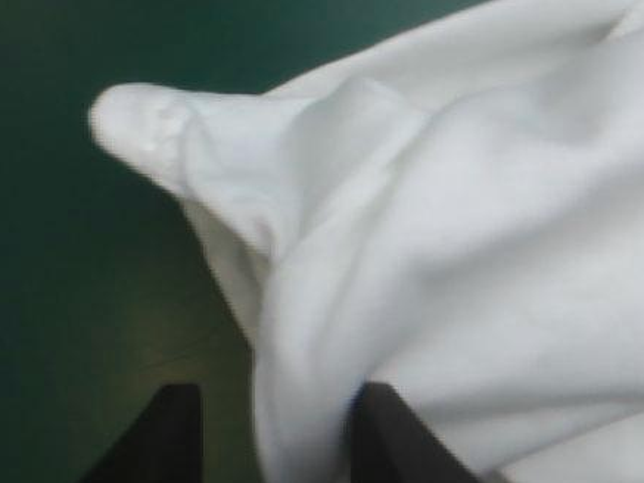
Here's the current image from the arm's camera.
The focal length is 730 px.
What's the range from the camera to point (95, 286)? The depth is 0.204m.
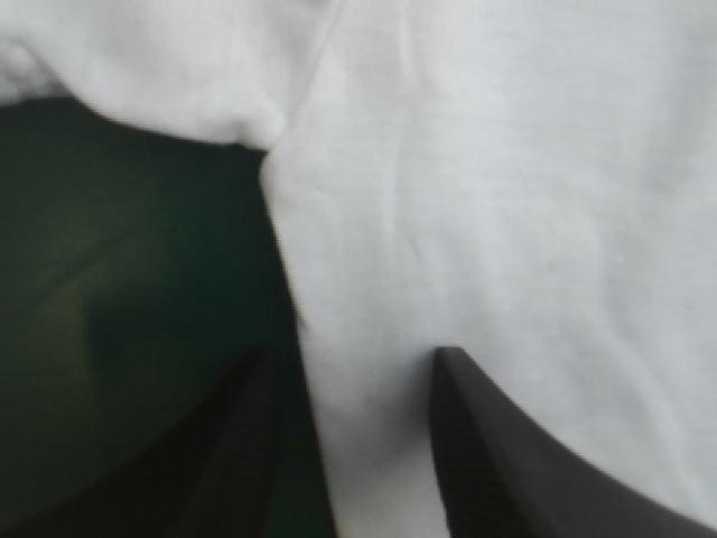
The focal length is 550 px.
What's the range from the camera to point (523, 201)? The depth is 0.118m.
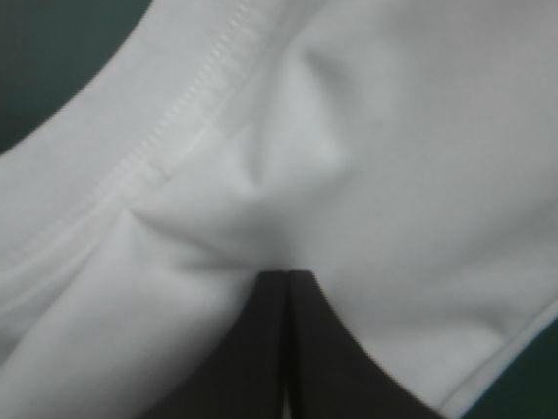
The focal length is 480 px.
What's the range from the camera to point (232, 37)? The depth is 0.119m.
